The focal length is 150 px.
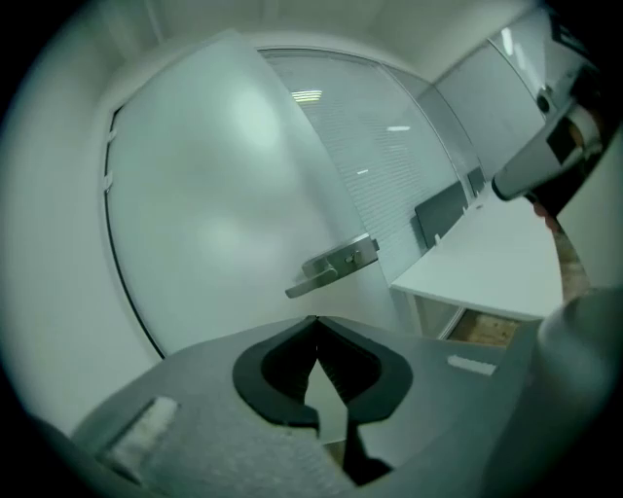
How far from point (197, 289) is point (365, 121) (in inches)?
41.47

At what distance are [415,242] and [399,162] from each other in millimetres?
433

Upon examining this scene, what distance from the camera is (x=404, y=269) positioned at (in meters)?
0.632

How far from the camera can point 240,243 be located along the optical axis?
0.448 metres

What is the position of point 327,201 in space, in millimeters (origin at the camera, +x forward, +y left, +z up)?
(532, -54, 167)

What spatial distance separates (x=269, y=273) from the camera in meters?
0.473

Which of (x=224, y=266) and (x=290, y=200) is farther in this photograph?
(x=290, y=200)

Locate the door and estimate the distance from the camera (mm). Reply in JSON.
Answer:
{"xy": [214, 195], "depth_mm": 424}

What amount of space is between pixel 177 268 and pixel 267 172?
1.481 ft

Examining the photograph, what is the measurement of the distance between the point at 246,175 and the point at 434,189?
1050mm

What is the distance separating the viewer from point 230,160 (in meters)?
0.438

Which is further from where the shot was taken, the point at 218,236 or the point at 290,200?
the point at 290,200

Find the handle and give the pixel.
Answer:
(331, 267)

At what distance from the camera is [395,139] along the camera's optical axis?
26.03 inches

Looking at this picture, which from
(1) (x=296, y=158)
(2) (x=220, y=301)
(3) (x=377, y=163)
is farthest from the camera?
(3) (x=377, y=163)

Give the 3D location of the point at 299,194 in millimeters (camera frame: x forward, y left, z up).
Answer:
(508, 49, 189)

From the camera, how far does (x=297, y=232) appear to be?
504mm

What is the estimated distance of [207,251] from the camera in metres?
0.415

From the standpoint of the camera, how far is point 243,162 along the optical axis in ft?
1.486
